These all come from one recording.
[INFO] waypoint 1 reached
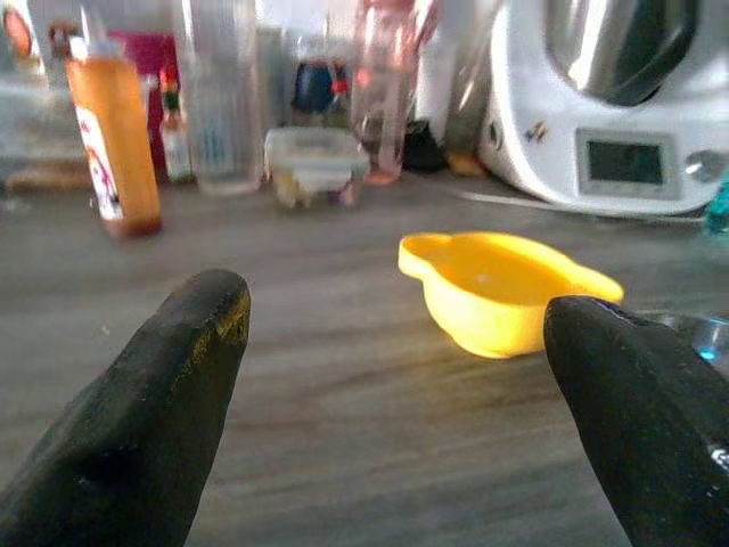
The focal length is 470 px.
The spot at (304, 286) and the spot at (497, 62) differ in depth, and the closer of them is the spot at (304, 286).
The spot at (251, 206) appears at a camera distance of 51 cm.
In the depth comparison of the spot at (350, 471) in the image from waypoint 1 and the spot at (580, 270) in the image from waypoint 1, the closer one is the spot at (350, 471) in the image from waypoint 1.
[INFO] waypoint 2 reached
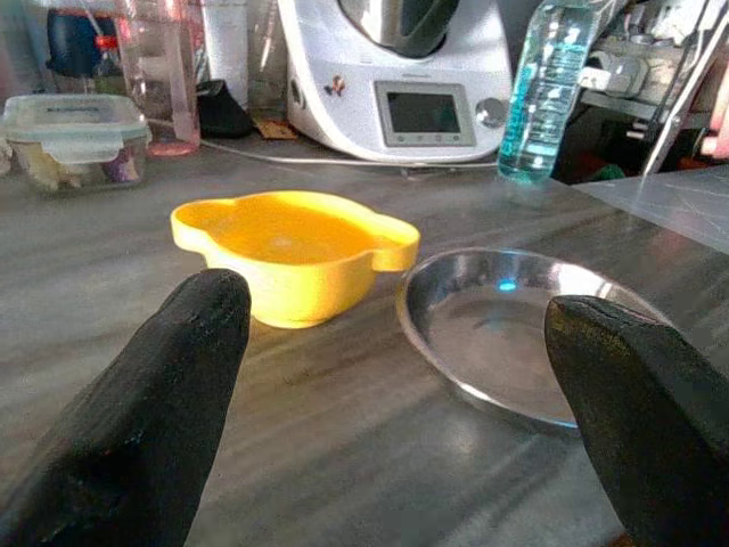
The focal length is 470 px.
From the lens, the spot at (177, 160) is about 53 cm away.
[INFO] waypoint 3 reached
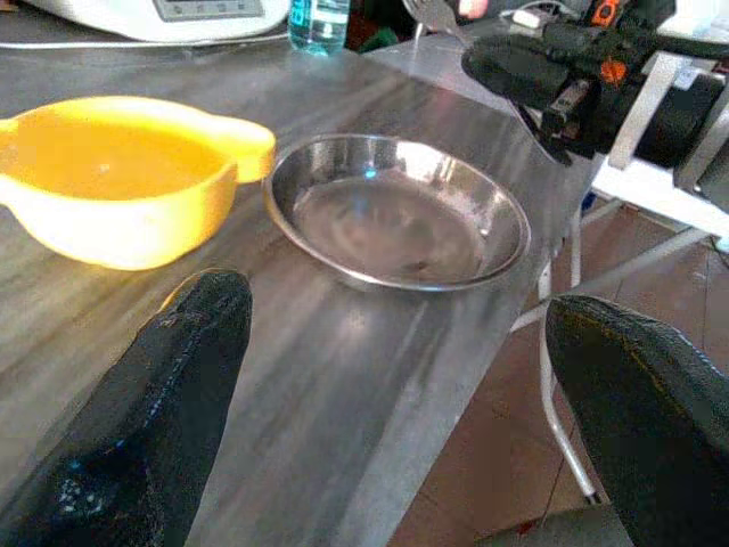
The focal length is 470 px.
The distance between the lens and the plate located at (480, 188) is 32 cm.
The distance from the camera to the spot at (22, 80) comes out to 37 cm.
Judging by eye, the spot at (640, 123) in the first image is 56 cm from the camera.
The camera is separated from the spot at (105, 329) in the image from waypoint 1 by 31 cm.
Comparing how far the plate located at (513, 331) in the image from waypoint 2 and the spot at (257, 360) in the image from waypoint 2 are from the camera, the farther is the plate located at (513, 331) in the image from waypoint 2.
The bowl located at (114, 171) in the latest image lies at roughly 25 cm from the camera.
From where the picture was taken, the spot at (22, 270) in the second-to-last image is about 31 cm away.
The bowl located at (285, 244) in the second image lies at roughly 31 cm from the camera.
